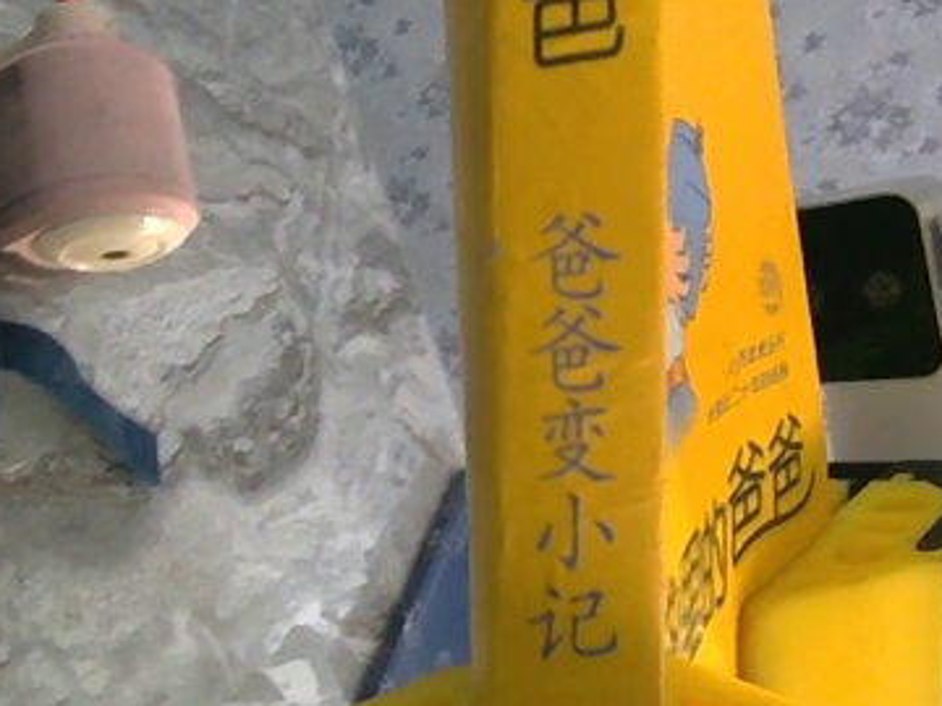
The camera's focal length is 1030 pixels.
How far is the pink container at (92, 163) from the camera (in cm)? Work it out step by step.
True size ~ 8.8 cm
Opposite edges: (40, 13), (101, 273)
Apparent size = sqrt((101 - 40)**2 + (273 - 13)**2) = 267 px
Distance = focal length * true size / apparent size = 1030 * 8.8 / 267 = 33.9 cm
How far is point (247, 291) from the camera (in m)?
0.494
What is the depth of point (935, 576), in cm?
15.6
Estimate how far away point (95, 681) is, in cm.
35.1
